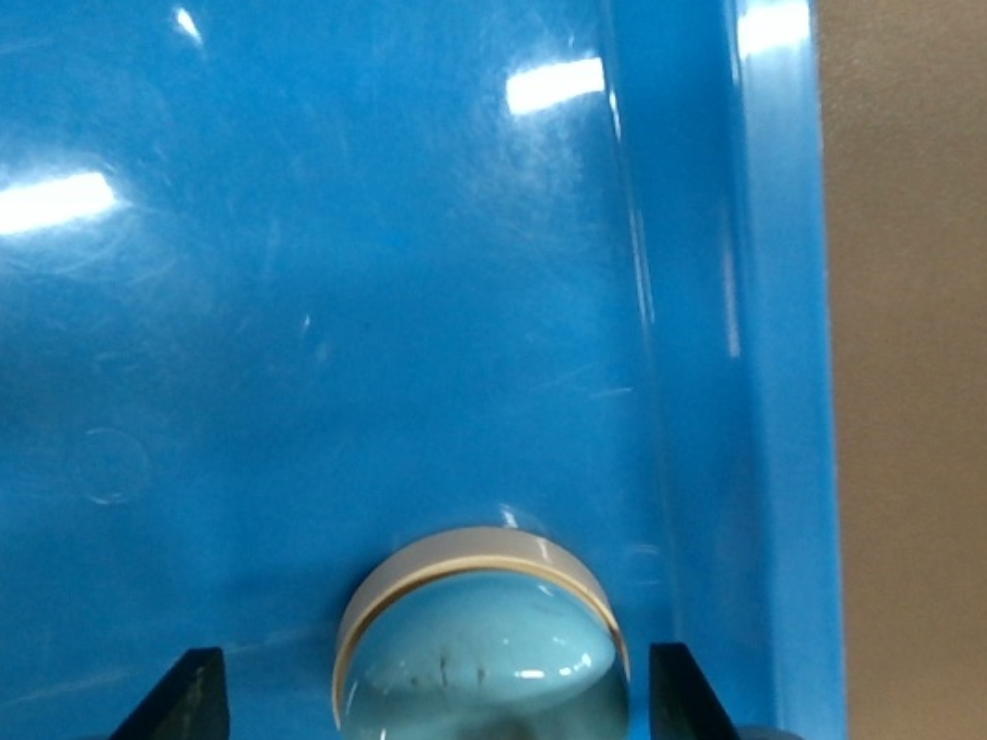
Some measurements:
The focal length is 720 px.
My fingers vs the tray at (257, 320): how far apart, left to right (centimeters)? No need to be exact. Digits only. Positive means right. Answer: -3
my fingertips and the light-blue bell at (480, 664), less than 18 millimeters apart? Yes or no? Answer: no
